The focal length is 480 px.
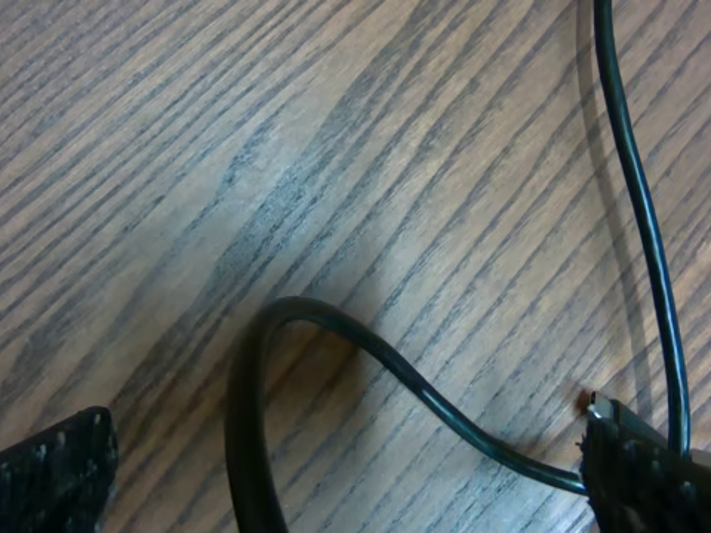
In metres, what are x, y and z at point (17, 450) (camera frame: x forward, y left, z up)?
(0.072, 0.051, -0.028)

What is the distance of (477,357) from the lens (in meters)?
0.137

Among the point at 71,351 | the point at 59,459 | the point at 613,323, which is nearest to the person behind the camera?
the point at 59,459

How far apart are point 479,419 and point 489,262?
0.045 meters

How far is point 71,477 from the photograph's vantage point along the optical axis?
3.18 inches

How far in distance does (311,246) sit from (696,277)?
0.394 feet

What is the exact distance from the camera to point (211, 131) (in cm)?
13.0

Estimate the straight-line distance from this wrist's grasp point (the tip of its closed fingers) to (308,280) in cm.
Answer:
4.9

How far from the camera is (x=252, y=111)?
132 mm

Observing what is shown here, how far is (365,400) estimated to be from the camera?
132 millimetres

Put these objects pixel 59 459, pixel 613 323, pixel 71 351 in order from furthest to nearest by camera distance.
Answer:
pixel 613 323
pixel 71 351
pixel 59 459

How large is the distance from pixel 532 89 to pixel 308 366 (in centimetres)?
10.5

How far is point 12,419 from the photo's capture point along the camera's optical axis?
0.119m

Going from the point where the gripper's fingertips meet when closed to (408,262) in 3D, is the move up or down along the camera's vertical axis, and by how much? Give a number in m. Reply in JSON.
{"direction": "up", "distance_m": 0.035}

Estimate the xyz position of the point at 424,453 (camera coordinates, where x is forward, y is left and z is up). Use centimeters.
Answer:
(13.3, -1.9, -5.2)

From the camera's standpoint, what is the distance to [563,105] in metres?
0.145

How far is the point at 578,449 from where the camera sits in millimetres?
140

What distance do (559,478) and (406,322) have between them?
0.063 meters

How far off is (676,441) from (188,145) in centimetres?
16.1

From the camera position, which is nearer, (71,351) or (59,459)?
(59,459)

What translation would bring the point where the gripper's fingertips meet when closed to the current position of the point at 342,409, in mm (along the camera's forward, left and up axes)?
(35, 3, -5)

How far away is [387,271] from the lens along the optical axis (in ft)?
0.442

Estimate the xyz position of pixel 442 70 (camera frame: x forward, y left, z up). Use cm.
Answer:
(14.0, -2.5, 5.7)

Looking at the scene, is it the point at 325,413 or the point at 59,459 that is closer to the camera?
the point at 59,459

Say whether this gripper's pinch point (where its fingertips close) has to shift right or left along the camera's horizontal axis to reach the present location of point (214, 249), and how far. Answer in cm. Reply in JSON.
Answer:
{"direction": "left", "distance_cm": 3.7}

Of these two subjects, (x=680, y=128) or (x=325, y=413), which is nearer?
(x=325, y=413)

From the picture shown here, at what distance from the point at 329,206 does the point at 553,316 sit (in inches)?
2.86
